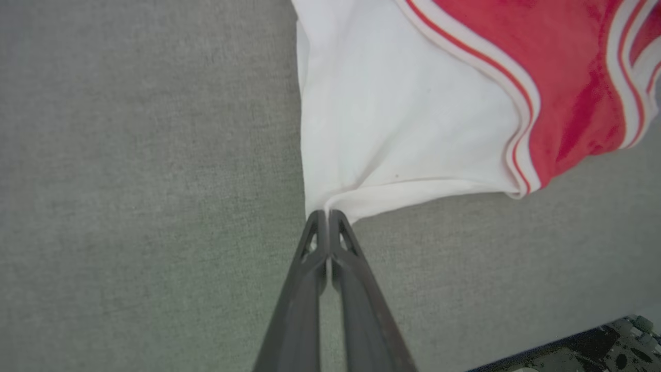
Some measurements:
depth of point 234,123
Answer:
124 millimetres
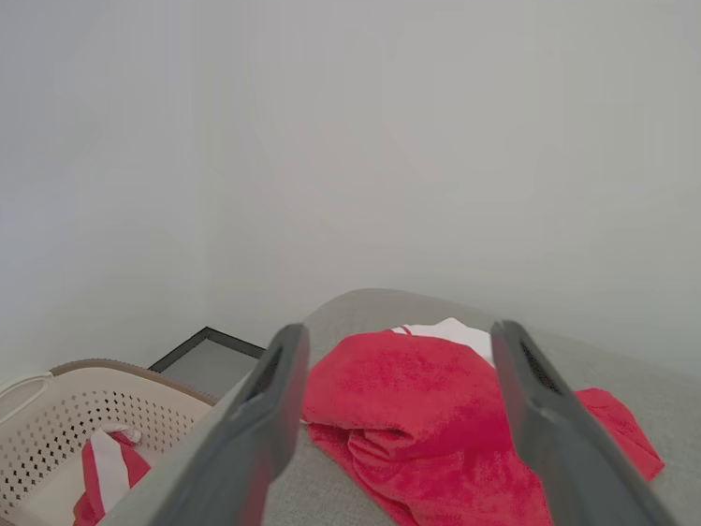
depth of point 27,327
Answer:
613 millimetres
